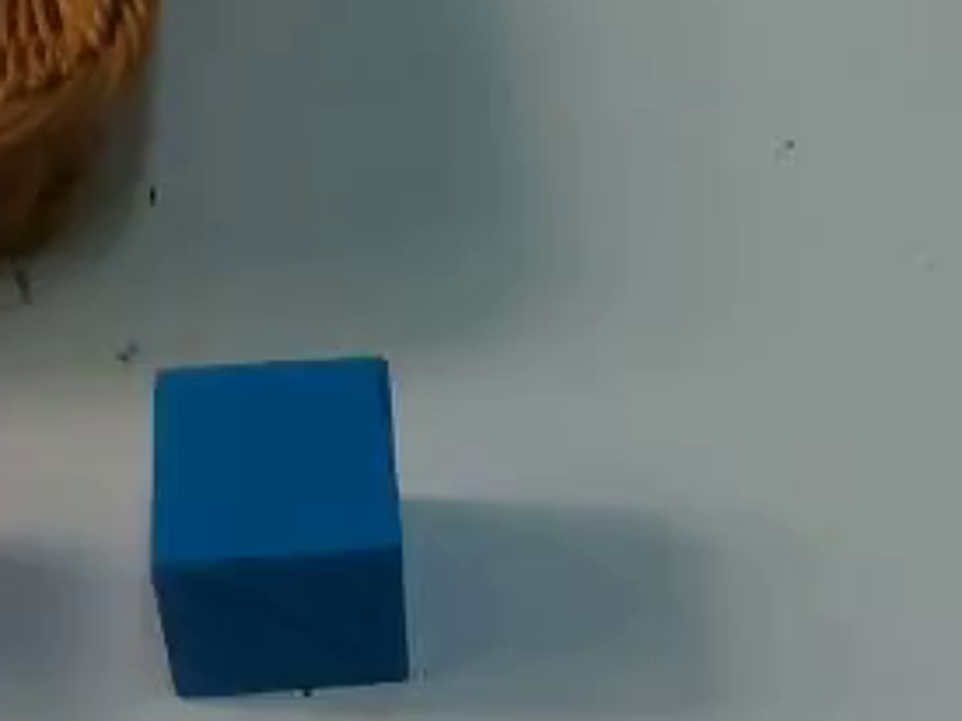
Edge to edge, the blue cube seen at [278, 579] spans two inches.
